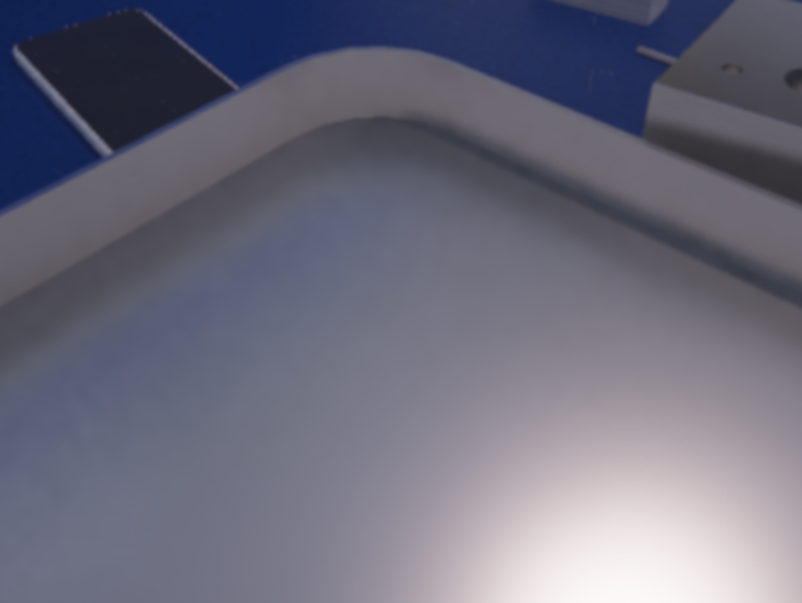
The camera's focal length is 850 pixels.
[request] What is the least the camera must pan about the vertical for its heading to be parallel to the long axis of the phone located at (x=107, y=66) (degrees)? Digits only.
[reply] 35
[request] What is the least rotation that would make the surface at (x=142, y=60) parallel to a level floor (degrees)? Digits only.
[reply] 0
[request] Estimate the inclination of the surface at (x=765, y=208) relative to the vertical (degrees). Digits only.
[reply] 1
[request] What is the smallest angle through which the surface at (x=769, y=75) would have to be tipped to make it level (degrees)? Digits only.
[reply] 0
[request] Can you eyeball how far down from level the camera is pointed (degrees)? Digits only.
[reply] 43
